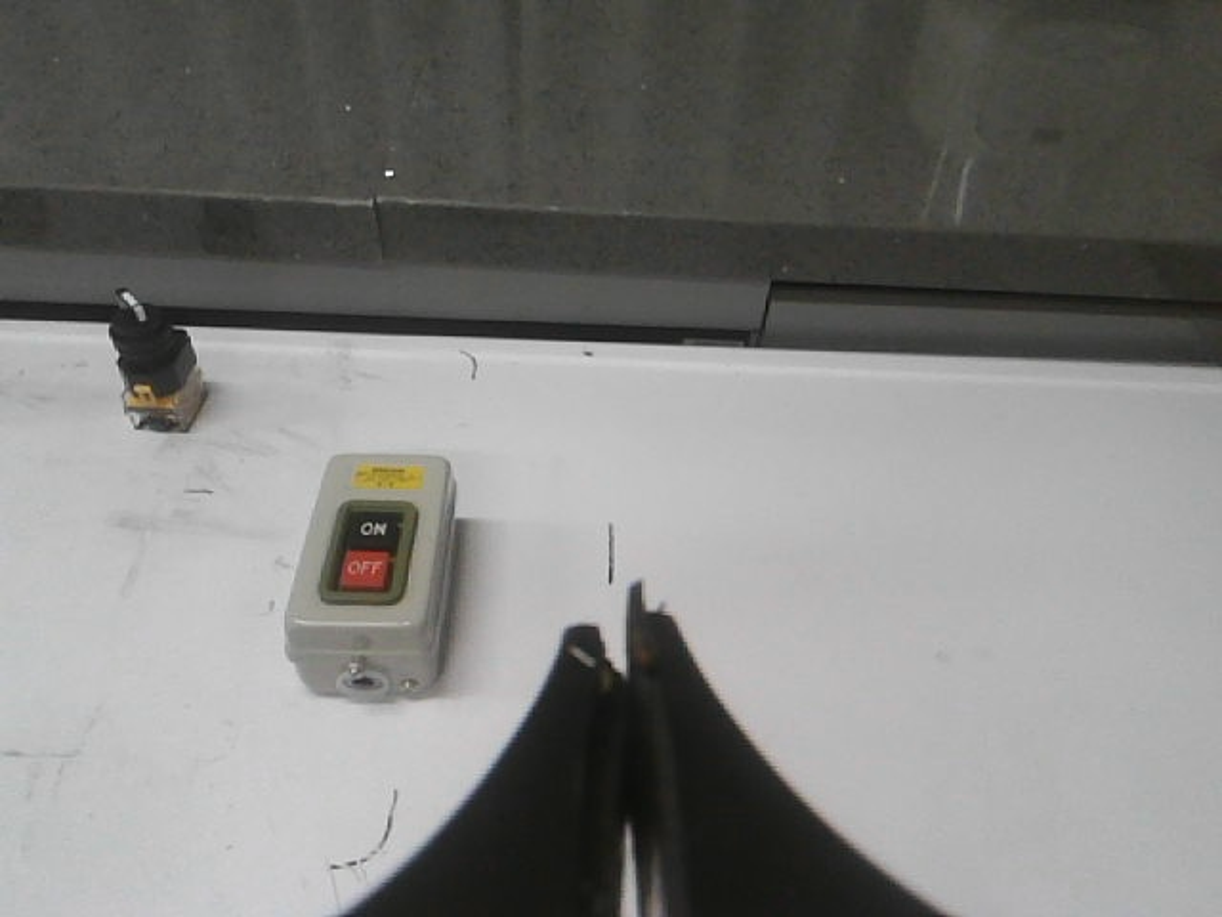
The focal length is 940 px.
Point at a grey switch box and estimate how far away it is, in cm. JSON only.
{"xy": [367, 616], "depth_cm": 36.1}
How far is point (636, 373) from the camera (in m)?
0.551
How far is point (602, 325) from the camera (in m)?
0.573
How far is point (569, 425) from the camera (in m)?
0.517
